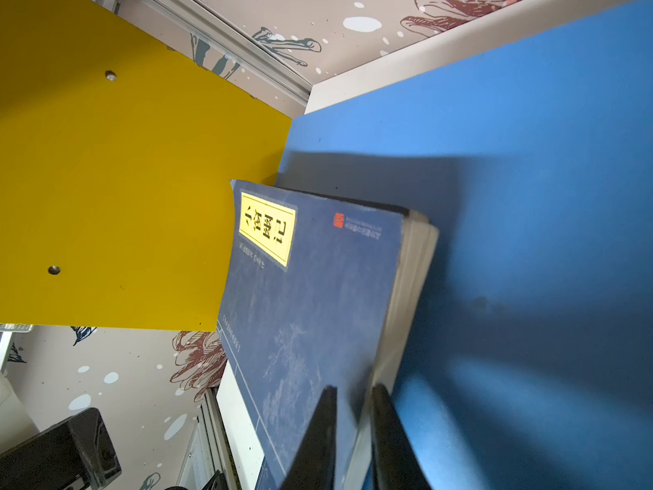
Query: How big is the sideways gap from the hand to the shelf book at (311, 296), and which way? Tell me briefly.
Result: Estimate: 0.018 m left.
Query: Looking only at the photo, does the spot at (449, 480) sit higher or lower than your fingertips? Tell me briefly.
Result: The spot at (449, 480) is lower in the photo.
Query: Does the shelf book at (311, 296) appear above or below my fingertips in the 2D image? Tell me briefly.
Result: In the 2D image, the shelf book at (311, 296) is above the fingertips.
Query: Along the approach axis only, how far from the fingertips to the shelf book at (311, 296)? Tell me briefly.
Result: 0.044 m ahead.
